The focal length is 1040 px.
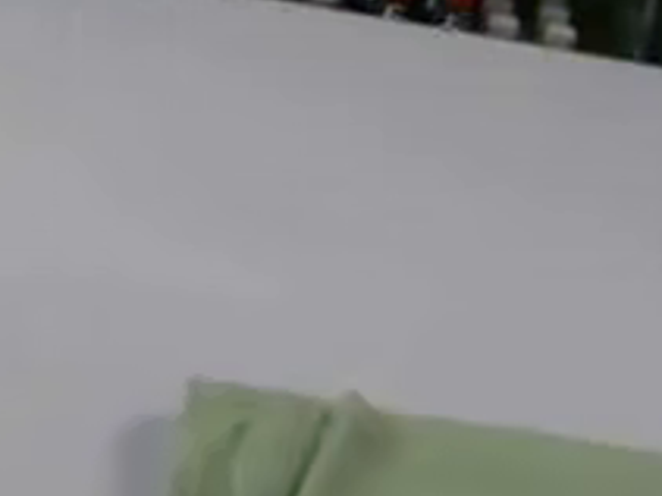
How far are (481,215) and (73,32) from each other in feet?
0.74

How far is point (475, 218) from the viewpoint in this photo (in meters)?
0.43

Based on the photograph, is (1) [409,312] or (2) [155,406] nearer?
(2) [155,406]

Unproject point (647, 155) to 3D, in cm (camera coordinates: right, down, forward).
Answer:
(14.6, -4.2, 50.0)

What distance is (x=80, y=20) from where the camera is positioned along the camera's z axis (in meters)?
0.52

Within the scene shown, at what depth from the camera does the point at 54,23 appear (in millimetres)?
513

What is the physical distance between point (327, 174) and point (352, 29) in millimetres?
164

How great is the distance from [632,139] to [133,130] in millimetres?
238

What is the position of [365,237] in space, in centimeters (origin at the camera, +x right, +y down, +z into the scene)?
(1.2, -0.4, 39.9)

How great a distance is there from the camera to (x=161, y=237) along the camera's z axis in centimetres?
37.5

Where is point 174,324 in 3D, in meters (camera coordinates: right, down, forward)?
(-0.052, 0.025, 0.334)

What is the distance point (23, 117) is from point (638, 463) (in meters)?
0.28

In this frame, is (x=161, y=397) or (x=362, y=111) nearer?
(x=161, y=397)

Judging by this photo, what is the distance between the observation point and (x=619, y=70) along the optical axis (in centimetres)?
58.6

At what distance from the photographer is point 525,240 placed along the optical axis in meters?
0.42

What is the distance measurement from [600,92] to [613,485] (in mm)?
296

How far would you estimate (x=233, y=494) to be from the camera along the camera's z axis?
27.0 cm

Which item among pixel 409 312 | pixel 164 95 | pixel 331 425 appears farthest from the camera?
pixel 164 95

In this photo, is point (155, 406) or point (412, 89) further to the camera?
point (412, 89)

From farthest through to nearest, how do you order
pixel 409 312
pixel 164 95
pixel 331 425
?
pixel 164 95 > pixel 409 312 > pixel 331 425

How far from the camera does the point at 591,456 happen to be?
311 millimetres

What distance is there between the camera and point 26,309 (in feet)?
1.07

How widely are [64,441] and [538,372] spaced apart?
0.516 ft
